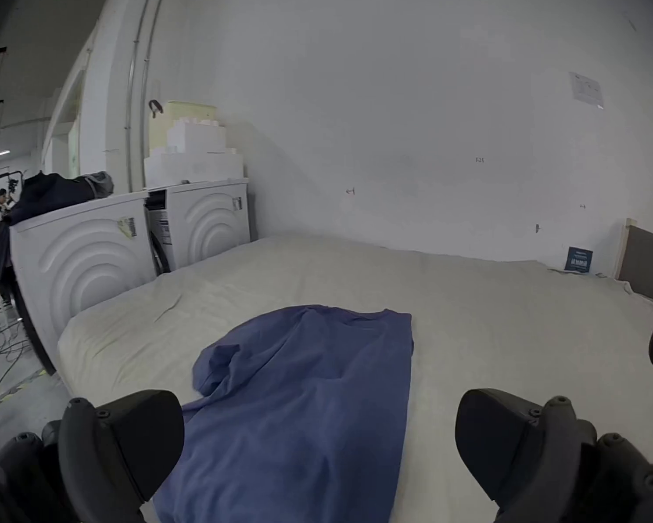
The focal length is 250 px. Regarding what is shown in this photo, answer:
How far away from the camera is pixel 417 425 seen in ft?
0.954

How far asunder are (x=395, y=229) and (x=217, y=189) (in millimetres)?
921

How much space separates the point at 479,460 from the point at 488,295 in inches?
29.25

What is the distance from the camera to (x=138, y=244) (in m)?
0.778

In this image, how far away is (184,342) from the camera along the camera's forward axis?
46.2cm

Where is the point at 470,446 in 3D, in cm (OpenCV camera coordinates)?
(5.1, 6.4, 6.1)

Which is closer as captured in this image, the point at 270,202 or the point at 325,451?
the point at 325,451

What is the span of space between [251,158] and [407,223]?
1.015 metres

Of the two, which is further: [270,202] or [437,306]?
[270,202]

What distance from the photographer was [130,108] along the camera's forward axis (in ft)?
3.869

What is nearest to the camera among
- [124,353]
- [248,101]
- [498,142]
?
[124,353]

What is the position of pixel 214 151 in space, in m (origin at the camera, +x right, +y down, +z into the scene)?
(-0.585, -0.587, 1.149)

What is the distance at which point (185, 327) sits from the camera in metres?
0.513

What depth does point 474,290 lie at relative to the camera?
69.1 centimetres

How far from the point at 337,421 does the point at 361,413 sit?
3.7cm

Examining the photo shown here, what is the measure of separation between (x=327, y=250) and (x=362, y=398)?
0.810 meters

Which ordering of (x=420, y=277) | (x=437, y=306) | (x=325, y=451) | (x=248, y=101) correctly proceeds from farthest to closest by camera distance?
1. (x=248, y=101)
2. (x=420, y=277)
3. (x=437, y=306)
4. (x=325, y=451)

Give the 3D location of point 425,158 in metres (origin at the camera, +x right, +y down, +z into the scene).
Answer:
(0.474, -0.491, 1.066)

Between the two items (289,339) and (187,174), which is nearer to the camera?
(289,339)

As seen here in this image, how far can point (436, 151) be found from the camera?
1036 mm

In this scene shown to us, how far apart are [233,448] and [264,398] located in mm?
98

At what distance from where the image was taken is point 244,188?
1.343 meters

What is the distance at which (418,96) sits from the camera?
3.211 ft
